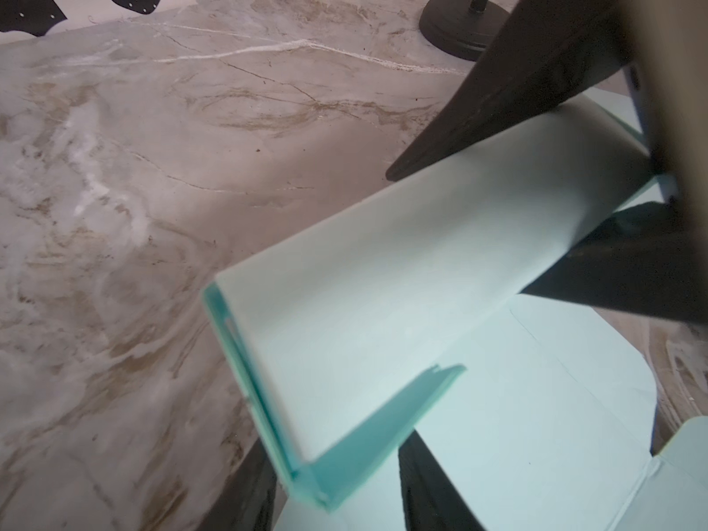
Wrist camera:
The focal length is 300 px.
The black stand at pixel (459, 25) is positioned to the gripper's right.
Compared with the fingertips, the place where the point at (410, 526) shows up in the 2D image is lower.
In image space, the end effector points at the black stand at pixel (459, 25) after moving up.
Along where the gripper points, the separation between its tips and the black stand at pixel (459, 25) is 13.5 inches.
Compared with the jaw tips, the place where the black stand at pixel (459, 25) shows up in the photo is higher.
